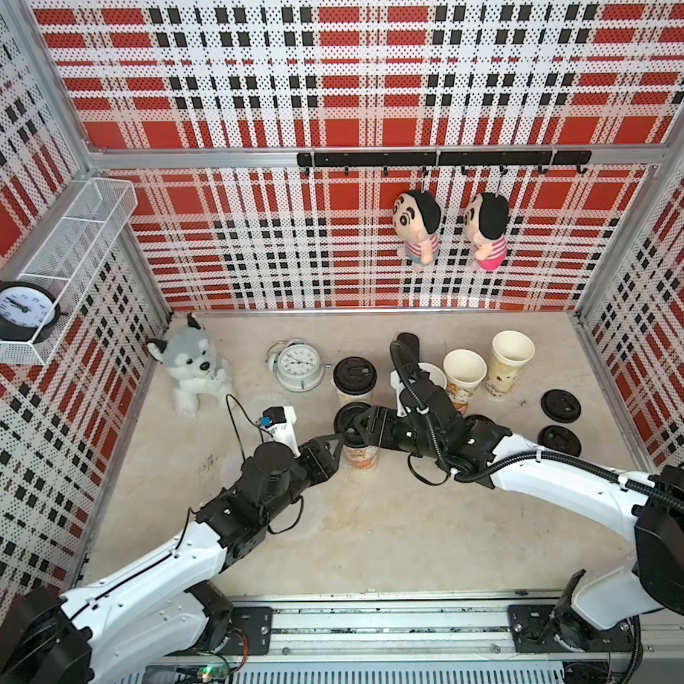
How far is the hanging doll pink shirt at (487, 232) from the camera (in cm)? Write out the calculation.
Real span: about 17.1 cm
Edge pixels: (487, 193), (487, 271)
Apparent span = 271 - 193 = 78 px
Focal length: about 440 px
Depth = focal length * real span / apparent span = 440 * 17.1 / 78 = 96.5 cm
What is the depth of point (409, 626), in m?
0.76
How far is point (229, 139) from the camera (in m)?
0.90
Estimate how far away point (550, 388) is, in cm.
107.8
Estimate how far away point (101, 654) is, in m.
0.44
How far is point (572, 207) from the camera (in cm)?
103.6
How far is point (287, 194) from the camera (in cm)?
100.8
